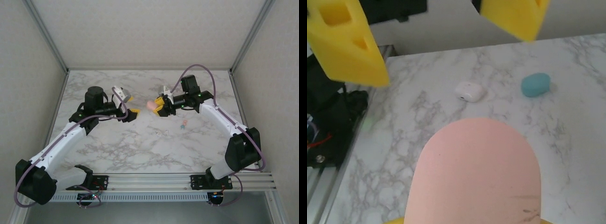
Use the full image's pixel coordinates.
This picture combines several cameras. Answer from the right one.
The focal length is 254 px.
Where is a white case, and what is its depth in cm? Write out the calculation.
Position in the image: (470, 91)
Edges: (456, 87), (482, 96)
Apparent size = √((482 − 456)² + (96 − 87)²) = 28 px
Real size ≈ 5.5 cm
Distance from the camera = focal length × real size / apparent size = 254 × 5.5 / 28 = 49.9 cm
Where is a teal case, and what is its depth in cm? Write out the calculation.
Position in the image: (536, 83)
Edges: (520, 89), (550, 81)
Apparent size = √((550 − 520)² + (89 − 81)²) = 31 px
Real size ≈ 5.8 cm
Distance from the camera = focal length × real size / apparent size = 254 × 5.8 / 31 = 47.5 cm
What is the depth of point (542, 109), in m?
0.470
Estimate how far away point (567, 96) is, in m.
0.485
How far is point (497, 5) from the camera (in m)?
0.150
